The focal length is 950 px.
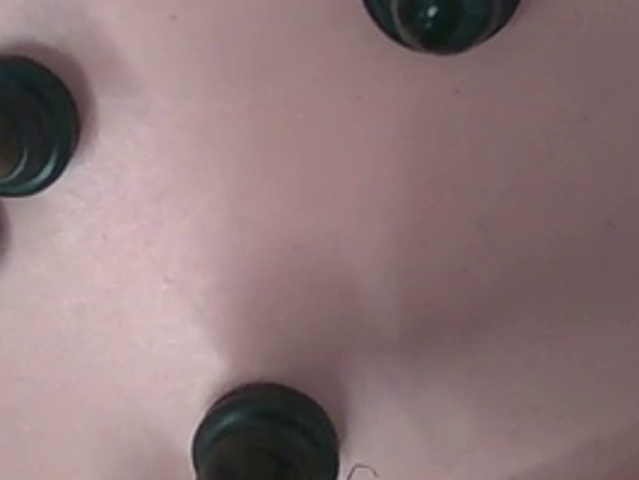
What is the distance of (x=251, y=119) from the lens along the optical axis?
10.0cm

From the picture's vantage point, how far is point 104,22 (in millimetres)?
98

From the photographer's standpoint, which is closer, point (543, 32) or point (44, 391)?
point (543, 32)

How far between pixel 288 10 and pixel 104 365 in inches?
1.93

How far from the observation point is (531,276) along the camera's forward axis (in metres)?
0.104

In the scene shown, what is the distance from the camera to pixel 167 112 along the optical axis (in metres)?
0.101

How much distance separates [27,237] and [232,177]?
26 mm

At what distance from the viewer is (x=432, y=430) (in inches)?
4.45

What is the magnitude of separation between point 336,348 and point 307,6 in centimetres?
3.9

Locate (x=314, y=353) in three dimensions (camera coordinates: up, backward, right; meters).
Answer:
(-0.013, -0.111, -0.001)

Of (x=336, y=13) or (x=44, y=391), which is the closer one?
(x=336, y=13)

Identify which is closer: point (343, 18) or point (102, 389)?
point (343, 18)

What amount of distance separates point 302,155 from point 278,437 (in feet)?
0.106

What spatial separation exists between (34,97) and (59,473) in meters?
0.052

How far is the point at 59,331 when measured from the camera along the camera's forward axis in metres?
0.114

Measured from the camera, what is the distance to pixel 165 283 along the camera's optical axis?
10.9cm

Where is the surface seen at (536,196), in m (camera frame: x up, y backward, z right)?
(0.005, -0.101, 0.022)

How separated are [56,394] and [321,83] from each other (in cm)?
5.2

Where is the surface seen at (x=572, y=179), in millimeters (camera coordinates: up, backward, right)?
(6, -99, 26)

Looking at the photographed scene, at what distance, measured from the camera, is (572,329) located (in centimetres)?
10.6

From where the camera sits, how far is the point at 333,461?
111 mm
